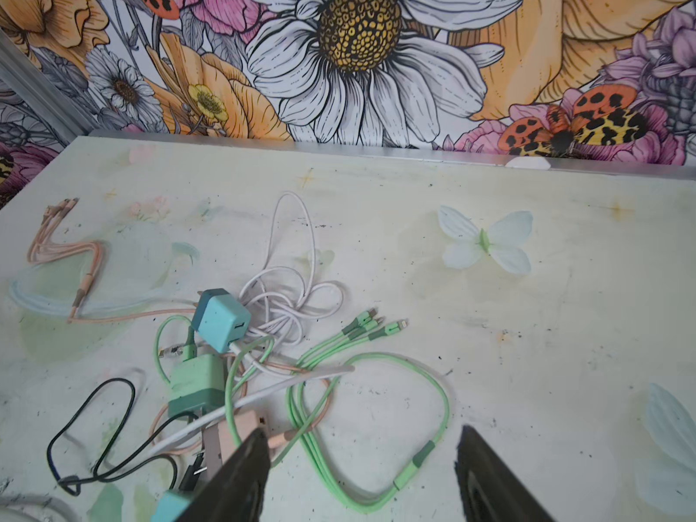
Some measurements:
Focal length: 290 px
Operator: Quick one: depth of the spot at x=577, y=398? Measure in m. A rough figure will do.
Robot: The depth is 0.23 m.
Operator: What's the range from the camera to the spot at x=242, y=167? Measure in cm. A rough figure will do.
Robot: It's about 47 cm away.
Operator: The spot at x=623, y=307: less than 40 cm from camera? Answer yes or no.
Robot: yes
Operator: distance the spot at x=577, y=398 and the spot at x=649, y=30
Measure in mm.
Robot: roughly 321 mm
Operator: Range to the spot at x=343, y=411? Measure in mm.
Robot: The depth is 257 mm.
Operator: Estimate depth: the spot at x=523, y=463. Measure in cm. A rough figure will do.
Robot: Estimated at 21 cm.
